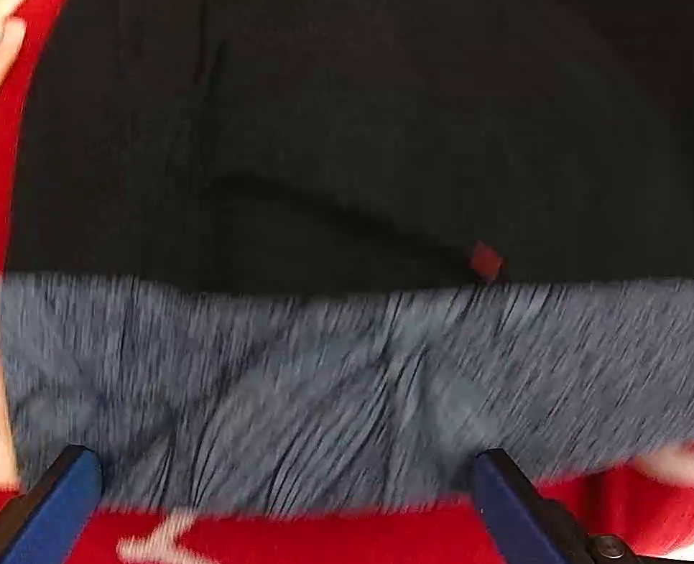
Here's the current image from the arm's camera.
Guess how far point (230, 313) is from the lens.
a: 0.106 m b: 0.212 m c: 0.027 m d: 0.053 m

a

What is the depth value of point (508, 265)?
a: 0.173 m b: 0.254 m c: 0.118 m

c

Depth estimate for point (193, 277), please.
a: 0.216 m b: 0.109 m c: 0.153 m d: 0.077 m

b

